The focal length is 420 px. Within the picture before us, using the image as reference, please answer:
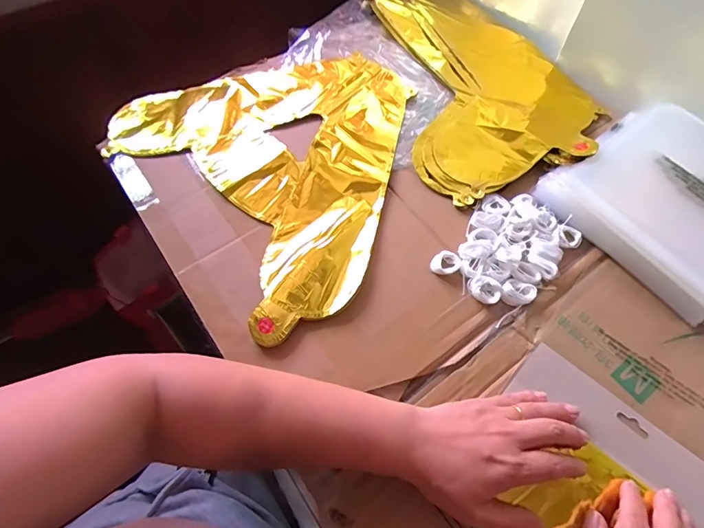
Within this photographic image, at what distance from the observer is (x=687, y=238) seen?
434 millimetres

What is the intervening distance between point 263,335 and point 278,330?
0.015 metres

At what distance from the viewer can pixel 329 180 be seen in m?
0.495

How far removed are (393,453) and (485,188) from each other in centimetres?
31.0

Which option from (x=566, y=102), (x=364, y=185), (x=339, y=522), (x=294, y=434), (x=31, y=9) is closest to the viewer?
(x=294, y=434)

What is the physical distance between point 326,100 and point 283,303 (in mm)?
303

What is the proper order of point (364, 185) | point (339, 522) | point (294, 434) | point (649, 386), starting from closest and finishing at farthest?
point (294, 434) < point (339, 522) < point (649, 386) < point (364, 185)

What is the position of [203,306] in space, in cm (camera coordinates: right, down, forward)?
(-15.4, 4.4, 43.5)

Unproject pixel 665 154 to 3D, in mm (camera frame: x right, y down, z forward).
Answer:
(363, -127, 496)

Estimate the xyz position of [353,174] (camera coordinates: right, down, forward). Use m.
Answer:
(0.001, -0.105, 0.499)

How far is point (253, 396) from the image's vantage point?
0.297 meters

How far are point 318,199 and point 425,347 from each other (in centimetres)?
20.4

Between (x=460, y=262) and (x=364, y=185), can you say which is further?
(x=364, y=185)

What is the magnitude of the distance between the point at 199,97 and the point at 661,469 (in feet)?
2.150

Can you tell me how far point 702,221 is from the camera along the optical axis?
0.447 metres

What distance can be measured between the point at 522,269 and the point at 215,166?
0.375 meters

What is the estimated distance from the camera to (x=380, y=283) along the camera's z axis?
437 mm

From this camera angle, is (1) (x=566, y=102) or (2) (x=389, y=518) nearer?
(2) (x=389, y=518)

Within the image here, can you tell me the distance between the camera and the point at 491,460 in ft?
1.031

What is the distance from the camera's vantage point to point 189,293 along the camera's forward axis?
442mm

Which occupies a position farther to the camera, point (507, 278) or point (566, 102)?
point (566, 102)

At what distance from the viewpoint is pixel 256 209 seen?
485 millimetres

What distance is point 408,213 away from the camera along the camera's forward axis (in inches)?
18.98
